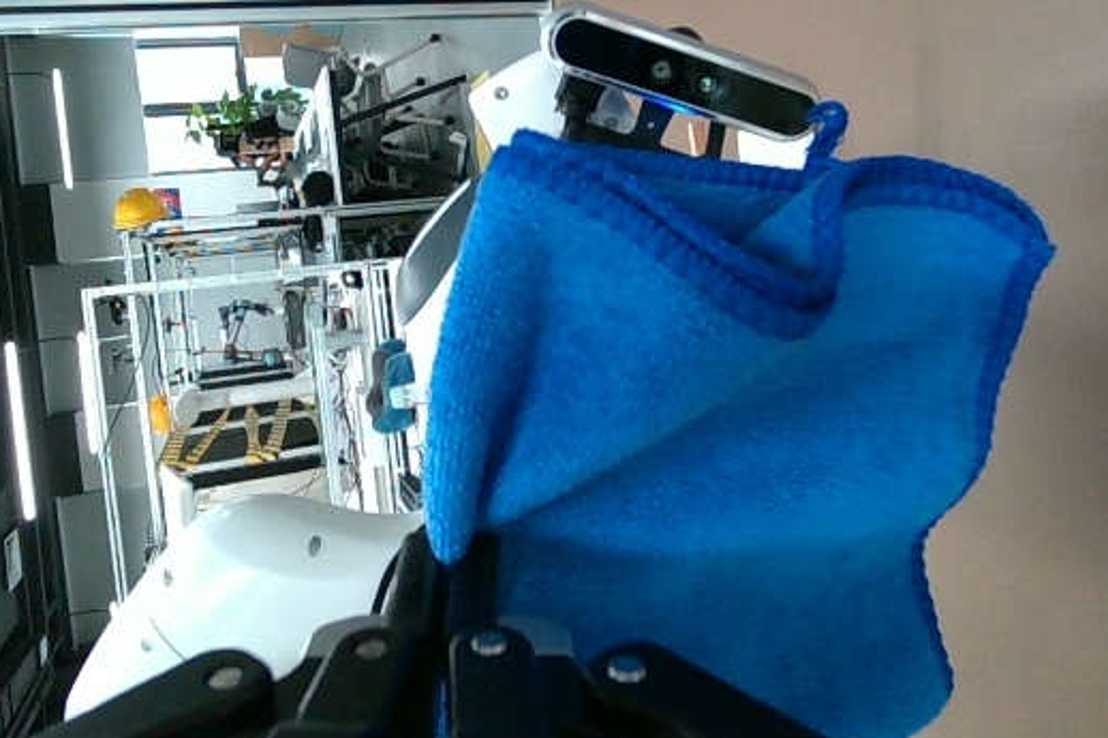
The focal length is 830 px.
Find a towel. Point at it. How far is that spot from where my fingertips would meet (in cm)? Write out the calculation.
Where the fingertips would meet: pixel (451, 578), depth ≈ 16.4 cm
Towel: pixel (717, 375), depth ≈ 13.9 cm
Ahead = object depth - fingertip depth = 13.9 - 16.4 = -2.5 cm
Right of the fingertips ≈ 4.6 cm
Down from the fingertips ≈ -4.3 cm
Distance = √(ahead² + right² + down²) = √((-2.5)² + 4.6² + (-4.3)²) = 6.8 cm
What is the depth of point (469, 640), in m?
0.12
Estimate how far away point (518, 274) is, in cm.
13.8
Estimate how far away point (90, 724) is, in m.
0.10
